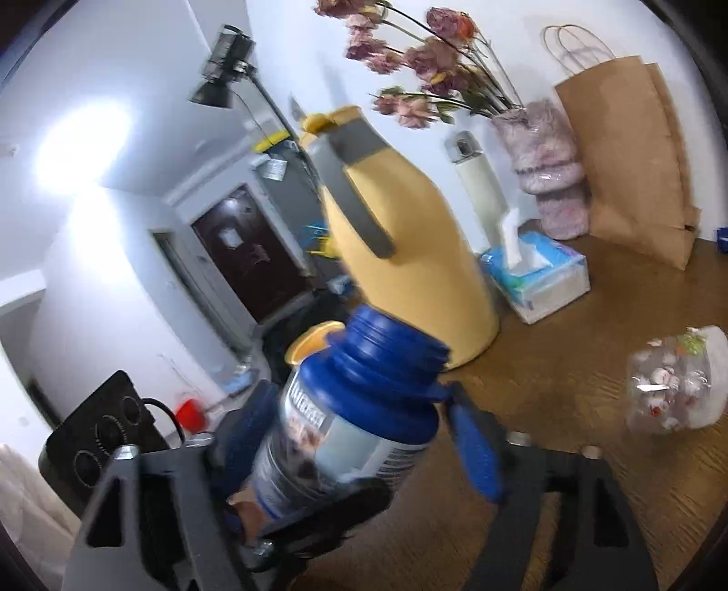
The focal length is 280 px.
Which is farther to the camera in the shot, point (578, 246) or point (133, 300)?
point (133, 300)

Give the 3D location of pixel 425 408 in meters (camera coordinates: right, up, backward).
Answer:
(0.024, -0.037, -0.098)

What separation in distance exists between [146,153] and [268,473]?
3658 millimetres

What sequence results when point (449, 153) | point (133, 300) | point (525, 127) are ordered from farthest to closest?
1. point (133, 300)
2. point (449, 153)
3. point (525, 127)

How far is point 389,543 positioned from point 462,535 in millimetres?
59

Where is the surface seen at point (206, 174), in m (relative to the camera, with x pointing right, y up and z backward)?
(-2.191, 1.896, -3.191)

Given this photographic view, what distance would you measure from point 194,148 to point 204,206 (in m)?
0.92

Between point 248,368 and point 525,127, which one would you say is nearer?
point 525,127

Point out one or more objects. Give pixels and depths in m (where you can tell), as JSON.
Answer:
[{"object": "clear plastic bag", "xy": [674, 382]}, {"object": "wooden table", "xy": [592, 364], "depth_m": 0.190}, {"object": "tissue box", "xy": [537, 277], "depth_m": 0.263}]

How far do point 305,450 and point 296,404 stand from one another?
17 millimetres

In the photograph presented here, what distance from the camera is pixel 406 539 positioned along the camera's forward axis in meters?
0.16

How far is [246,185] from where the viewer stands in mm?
3362

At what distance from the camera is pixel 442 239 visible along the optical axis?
10.29 inches

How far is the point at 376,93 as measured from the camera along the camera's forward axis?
758 millimetres

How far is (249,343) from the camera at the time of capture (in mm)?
3426

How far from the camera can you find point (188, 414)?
7.338 feet

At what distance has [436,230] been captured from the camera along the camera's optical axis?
256 millimetres

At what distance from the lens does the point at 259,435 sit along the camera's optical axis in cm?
9.1
